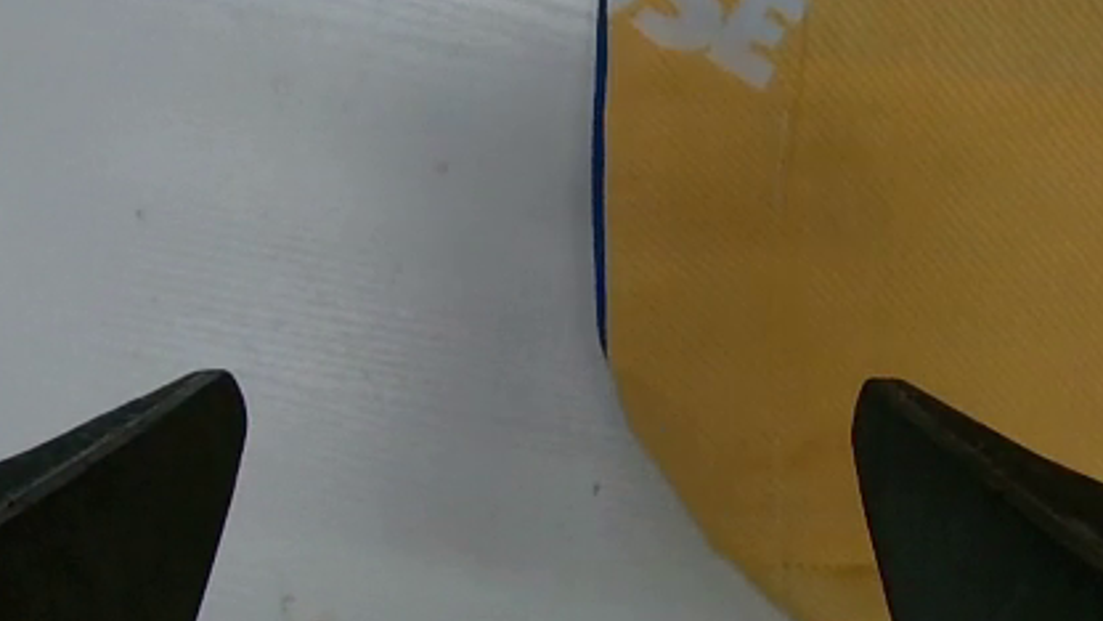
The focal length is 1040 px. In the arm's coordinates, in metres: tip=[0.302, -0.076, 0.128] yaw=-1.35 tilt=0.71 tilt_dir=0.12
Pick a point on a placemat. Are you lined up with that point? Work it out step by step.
Placemat: at (1022, 78)
Spot straight below the gripper: (528, 268)
Error right in the image ≈ 0.119 m
Error up in the image ≈ 0.048 m
Image right, in the arm's axes = (cos(yaw), sin(yaw)) = (cos(-1.35), sin(-1.35)) = (0.219, -0.976)
Image up, in the arm's axes = (-sin(yaw), cos(yaw)) = (0.976, 0.219)
Move = error right × image right + error up × image up = 0.119 × (0.219, -0.976) + 0.048 × (0.976, 0.219) = (0.073, -0.106) m
New position = tip + move = (0.302, -0.076) + (0.073, -0.106) = (0.375, -0.182) m
Distance to move = √(0.073² + (-0.106)²) = 0.129 m
Lined up (within 0.02 m)? 0.129 ≥ 0.02, so no
